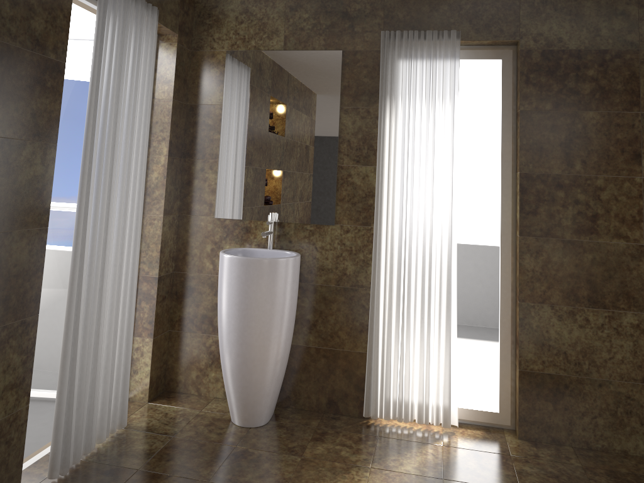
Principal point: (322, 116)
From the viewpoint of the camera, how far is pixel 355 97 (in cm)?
334

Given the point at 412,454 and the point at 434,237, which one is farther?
the point at 434,237

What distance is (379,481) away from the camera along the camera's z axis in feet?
7.99

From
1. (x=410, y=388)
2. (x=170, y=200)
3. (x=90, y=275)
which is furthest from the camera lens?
(x=170, y=200)

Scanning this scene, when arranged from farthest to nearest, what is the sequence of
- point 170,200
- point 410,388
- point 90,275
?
point 170,200
point 410,388
point 90,275

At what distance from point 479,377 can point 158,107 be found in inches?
117

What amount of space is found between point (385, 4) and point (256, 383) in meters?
2.29

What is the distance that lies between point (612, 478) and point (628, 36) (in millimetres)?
2240

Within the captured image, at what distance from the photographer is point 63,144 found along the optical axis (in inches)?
132

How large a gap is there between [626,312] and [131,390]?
281 cm

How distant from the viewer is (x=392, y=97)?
3.28m

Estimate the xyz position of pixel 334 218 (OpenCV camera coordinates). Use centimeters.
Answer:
(8, 61, 326)

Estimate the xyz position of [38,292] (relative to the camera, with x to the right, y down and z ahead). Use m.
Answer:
(-1.18, 0.73, 2.26)

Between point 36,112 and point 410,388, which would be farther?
point 410,388

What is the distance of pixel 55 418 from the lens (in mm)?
2321

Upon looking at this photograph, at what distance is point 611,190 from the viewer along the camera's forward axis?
2977mm

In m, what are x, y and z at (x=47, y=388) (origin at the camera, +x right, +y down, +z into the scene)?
(-1.61, 1.60, 3.18)

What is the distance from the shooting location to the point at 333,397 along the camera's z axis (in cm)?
314

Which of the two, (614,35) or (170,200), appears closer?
(614,35)

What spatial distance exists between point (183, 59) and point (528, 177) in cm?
222

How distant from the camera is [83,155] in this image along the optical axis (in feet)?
8.14

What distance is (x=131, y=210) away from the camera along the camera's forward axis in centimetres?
287

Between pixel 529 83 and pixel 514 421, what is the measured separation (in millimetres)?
1898
